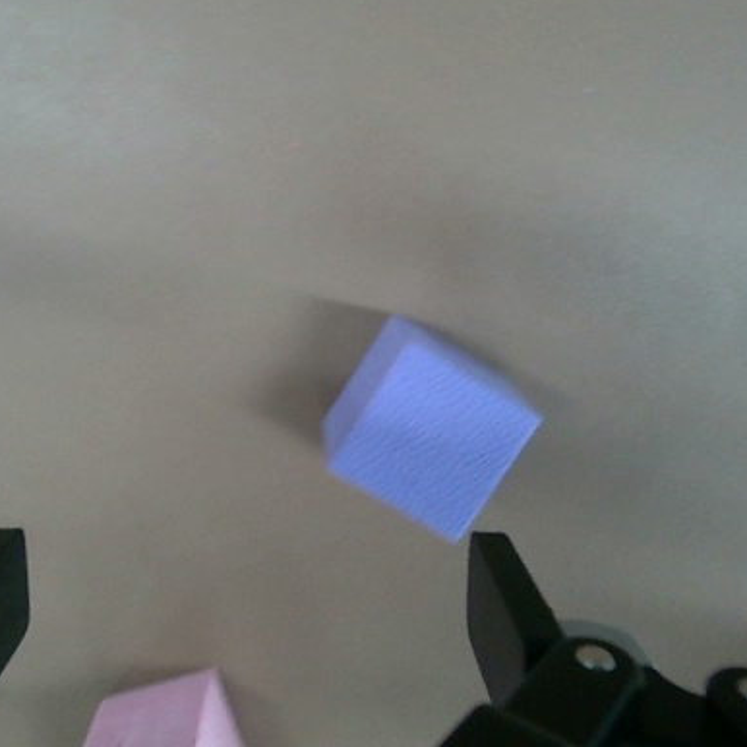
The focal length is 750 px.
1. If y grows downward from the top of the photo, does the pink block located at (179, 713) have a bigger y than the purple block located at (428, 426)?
yes
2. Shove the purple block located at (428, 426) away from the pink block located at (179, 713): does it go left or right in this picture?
right
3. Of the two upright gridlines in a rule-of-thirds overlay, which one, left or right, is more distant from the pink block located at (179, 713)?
right
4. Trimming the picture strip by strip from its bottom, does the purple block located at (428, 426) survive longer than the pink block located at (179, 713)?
yes
